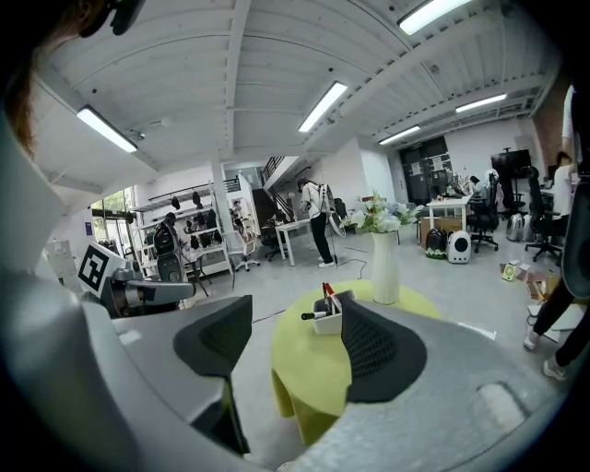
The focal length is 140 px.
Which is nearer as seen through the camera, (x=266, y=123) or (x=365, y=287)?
(x=365, y=287)

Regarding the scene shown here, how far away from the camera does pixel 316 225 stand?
6.987 feet

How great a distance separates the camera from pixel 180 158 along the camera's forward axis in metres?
2.542

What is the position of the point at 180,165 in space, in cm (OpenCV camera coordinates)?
(-275.7, -159.1, 260.2)

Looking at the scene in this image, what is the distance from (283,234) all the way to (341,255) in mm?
1363

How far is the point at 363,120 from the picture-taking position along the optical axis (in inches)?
103.42

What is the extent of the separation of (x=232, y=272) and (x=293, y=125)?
11.245ft

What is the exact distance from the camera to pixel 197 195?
2.375 meters

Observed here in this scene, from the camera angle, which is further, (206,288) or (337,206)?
(337,206)

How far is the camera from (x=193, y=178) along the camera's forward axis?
5889 millimetres

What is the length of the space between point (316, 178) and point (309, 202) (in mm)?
3571

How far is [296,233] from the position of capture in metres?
4.067

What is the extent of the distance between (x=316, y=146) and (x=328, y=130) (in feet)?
2.634

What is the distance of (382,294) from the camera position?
37.5 cm

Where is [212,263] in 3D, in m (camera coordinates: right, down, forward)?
(-1.825, 0.700, 2.784)

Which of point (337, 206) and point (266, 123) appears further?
point (337, 206)

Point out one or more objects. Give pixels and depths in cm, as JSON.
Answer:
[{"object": "black marker", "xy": [312, 316], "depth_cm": 31.0}, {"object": "red pen", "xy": [329, 291], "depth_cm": 39.1}]

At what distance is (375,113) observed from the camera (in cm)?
234.2
